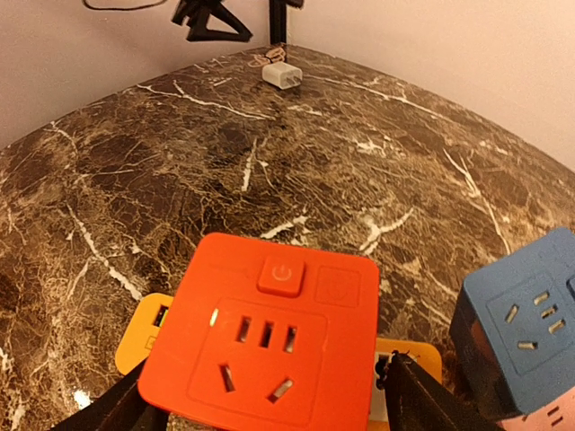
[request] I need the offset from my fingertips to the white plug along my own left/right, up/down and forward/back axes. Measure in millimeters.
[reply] right: 3 / up: 92 / forward: 388
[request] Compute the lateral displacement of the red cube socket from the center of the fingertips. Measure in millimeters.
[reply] left: 4
